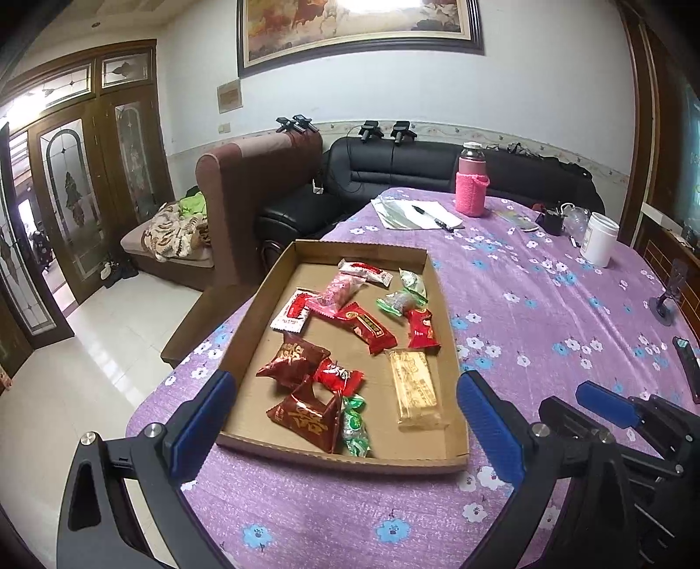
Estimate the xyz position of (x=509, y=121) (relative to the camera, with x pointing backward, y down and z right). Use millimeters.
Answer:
(-1213, -1092, 1029)

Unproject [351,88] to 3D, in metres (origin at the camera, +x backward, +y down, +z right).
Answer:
(-1.469, -1.430, 0.030)

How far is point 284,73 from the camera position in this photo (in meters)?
1.522

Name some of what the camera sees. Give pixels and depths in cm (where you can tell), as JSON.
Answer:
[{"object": "phone", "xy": [689, 368]}, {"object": "pink-sleeved bottle", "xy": [471, 186], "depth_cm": 55.2}, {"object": "shallow cardboard tray", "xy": [280, 280], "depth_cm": 35.1}, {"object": "white cup", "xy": [598, 239]}, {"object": "pen", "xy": [442, 224], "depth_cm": 54.5}, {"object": "tan bar", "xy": [416, 392], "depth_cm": 22.3}]

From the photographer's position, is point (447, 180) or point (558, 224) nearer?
point (558, 224)

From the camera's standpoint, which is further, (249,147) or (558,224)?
(249,147)

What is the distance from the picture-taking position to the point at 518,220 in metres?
0.575

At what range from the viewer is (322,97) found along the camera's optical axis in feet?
5.168

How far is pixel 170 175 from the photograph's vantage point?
8.276 feet

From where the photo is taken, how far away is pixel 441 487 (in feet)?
0.519

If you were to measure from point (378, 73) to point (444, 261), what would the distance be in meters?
1.690

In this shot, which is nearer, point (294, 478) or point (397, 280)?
point (294, 478)

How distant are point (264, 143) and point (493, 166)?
131.1 cm

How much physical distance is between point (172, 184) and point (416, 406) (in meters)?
3.577

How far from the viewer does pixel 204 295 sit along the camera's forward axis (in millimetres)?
853

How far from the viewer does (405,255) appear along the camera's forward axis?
38.6 centimetres

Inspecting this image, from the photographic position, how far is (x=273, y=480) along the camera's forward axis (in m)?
0.164

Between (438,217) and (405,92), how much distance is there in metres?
1.413
